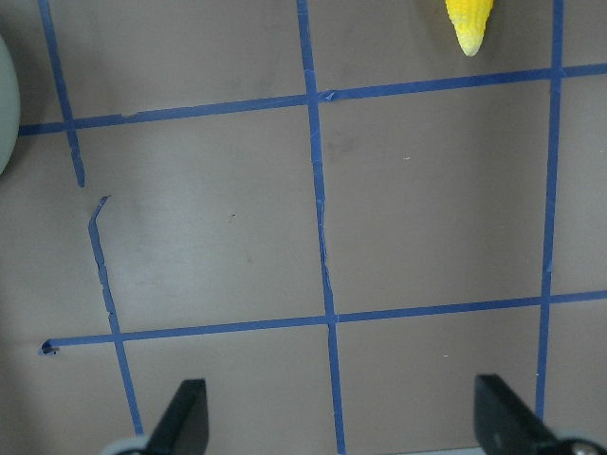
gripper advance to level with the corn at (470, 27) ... 25.3 cm
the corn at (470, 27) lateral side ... Right
